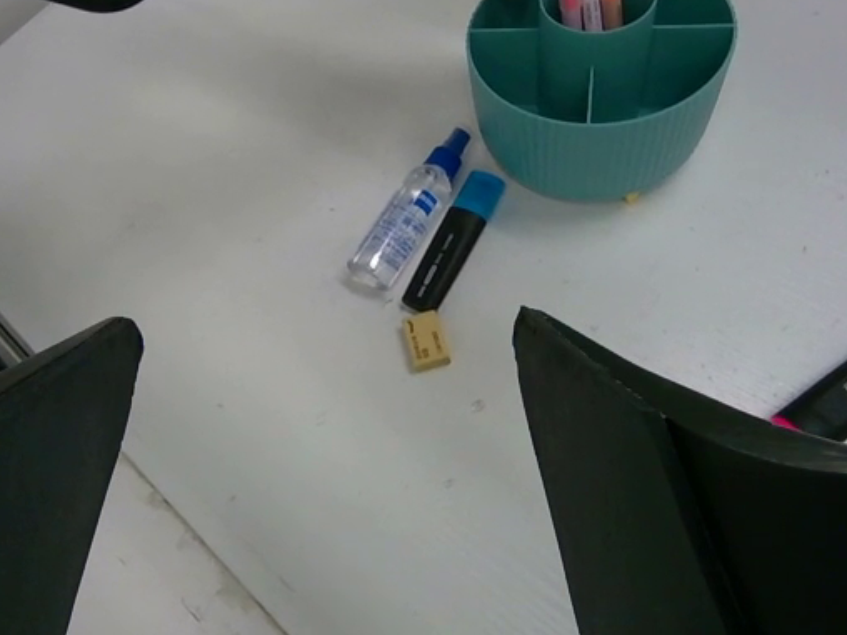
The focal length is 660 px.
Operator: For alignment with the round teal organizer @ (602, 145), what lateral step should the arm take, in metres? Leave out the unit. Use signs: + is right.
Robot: 0.15
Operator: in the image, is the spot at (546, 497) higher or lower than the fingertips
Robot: lower
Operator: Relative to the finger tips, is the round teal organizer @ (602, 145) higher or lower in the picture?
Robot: higher
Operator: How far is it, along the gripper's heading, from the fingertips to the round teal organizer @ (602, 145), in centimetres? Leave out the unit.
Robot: 19
